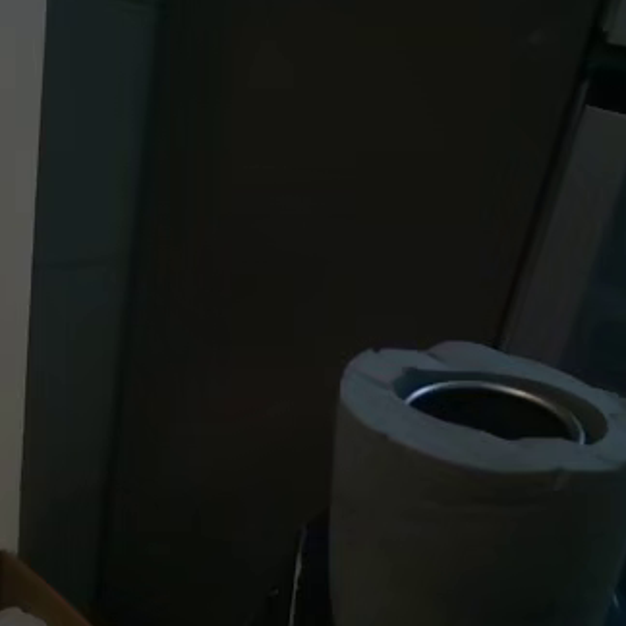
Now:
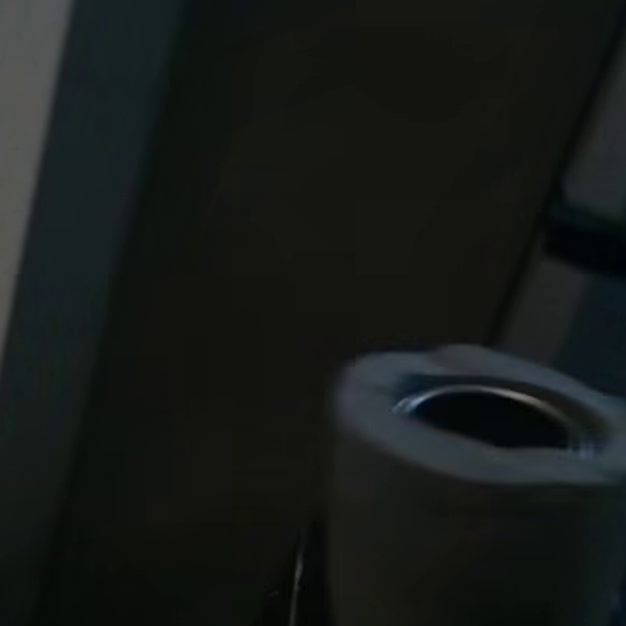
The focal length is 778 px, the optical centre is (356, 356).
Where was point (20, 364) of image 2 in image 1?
[50, 300]
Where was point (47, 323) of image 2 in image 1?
[72, 255]
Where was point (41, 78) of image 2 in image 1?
out of view
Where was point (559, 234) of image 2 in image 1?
[604, 82]
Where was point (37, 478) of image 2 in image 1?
[82, 415]
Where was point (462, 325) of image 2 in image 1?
[508, 194]
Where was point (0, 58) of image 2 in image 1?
out of view
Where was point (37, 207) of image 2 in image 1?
[47, 133]
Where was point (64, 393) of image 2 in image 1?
[98, 326]
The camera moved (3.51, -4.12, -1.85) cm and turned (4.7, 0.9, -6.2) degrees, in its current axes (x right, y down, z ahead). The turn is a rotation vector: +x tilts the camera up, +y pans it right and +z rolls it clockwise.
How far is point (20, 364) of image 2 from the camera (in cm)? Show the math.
Match in image 1: (50, 300)
Lens distortion: small
Without the rotation = (50, 300) rotated by (-4.7, -0.9, 6.2) degrees = (42, 330)
Parallax in y = 330 − 364 = -34 px
Pixels from centre = 330 − 356 = -26 px
Depth = (focal length × move down − pixels from centre × move ahead) ÷ parallax = (778 × (-4.12) − (-26) × (-1.85)) ÷ (-34) = (-3205.36 − 48.1) ÷ (-34) = -3253.46 ÷ (-34) = 95.7 cm
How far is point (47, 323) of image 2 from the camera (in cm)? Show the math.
Match in image 1: (72, 255)
Lens distortion: small
Without the rotation = (72, 255) rotated by (-4.7, -0.9, 6.2) degrees = (70, 288)
Parallax in y = 288 − 323 = -35 px
Pixels from centre = 288 − 356 = -68 px
Depth = (focal length × move down − pixels from centre × move ahead) ÷ parallax = (778 × (-4.12) − (-68) × (-1.85)) ÷ (-35) = (-3205.36 − 125.8) ÷ (-35) = -3331.16 ÷ (-35) = 95.2 cm
